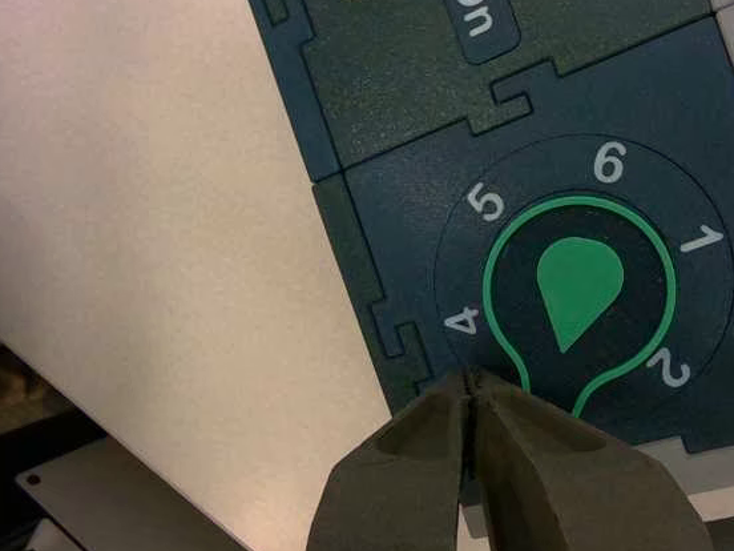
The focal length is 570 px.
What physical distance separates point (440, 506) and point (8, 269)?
332 mm

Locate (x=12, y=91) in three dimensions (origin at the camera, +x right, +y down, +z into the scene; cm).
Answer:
(-18.3, -9.6, 31.9)

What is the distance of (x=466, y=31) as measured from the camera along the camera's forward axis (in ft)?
0.481

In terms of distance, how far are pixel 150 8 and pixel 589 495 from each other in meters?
0.291

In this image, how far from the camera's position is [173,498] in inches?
20.13

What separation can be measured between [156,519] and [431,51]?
46.5 cm

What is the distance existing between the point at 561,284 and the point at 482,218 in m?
0.028

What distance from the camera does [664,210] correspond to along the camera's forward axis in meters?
0.131

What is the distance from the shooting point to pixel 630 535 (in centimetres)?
6.7

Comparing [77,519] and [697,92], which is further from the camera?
[77,519]

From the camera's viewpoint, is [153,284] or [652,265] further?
[153,284]

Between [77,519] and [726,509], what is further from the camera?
[77,519]

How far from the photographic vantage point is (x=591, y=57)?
0.444 ft

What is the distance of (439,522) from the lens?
2.77 inches

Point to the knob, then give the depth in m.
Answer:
(581, 290), 0.132 m

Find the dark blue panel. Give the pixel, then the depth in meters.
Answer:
(724, 131), 0.125 meters

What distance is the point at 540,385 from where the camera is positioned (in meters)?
0.140

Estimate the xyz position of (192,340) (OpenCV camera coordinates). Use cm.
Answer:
(-8.5, 3.2, 29.0)

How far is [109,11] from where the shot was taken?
0.952 feet
